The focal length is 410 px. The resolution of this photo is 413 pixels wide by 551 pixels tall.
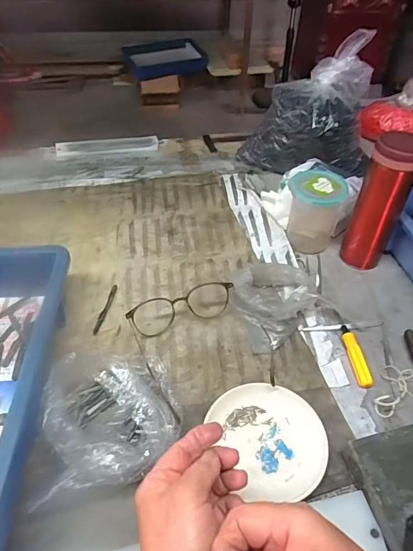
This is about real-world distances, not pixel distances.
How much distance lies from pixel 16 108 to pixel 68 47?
21.01 inches

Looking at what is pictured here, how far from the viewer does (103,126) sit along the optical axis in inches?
97.46

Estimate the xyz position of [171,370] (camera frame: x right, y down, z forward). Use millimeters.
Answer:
(-40, 110, 479)

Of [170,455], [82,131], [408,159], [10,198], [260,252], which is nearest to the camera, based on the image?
[170,455]

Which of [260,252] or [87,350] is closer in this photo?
[87,350]

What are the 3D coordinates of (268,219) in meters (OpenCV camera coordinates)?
(0.101, -0.091, 0.678)

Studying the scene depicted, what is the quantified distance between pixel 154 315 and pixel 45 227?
249mm

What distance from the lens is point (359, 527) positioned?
1.193ft

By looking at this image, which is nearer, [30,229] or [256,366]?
[256,366]

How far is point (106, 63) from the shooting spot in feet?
8.367

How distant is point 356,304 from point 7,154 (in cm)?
69.8

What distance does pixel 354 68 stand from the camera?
0.707 meters

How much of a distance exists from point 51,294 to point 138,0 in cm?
229.7

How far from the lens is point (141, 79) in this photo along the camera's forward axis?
2415 mm

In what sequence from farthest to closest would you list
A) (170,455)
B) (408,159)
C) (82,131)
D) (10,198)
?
(82,131)
(10,198)
(408,159)
(170,455)

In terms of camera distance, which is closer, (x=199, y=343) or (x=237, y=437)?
(x=237, y=437)

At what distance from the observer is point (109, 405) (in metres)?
0.436

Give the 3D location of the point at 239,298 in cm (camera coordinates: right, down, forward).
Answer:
(4.0, 2.8, 51.2)

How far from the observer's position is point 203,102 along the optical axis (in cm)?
247.7

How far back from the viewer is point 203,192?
736 mm

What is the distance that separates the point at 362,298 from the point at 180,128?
2.183 meters

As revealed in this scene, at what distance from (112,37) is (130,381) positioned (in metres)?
2.498

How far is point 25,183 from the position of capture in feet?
2.395
